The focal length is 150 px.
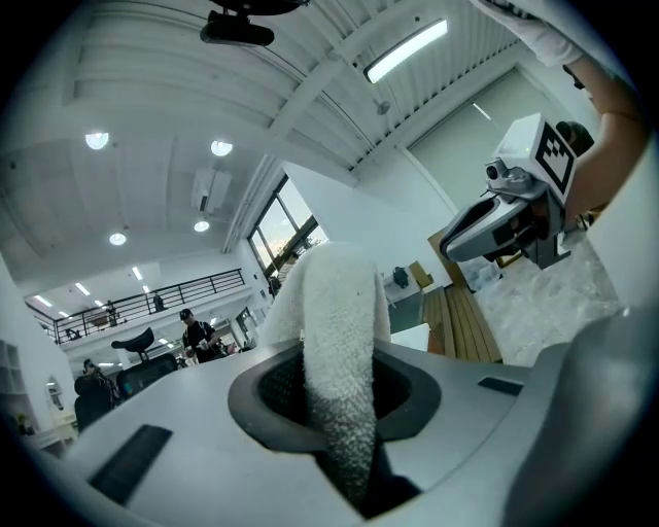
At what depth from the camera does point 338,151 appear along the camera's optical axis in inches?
91.86

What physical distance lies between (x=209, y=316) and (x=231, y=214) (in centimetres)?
442.1

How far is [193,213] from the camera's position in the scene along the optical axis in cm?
434.7

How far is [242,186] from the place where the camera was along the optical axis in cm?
481.0

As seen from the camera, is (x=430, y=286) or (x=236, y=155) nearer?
(x=430, y=286)

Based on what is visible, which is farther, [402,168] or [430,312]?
[402,168]

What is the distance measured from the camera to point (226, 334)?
6229 millimetres

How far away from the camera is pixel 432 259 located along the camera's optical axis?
2585 mm

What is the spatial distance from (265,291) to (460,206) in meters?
6.701

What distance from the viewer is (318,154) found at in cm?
190.9

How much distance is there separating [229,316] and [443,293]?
27.839 ft

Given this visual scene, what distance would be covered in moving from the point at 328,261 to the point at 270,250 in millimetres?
6042

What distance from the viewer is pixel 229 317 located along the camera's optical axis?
6.730m

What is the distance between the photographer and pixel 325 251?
10.1 cm

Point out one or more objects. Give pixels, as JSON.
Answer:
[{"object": "cloth", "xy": [341, 341]}]

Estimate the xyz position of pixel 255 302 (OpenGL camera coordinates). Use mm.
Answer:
(-3344, -1840, -6632)

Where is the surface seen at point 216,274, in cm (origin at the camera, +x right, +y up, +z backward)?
(-489.4, -53.8, -593.6)

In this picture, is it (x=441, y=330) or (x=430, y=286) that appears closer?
(x=441, y=330)
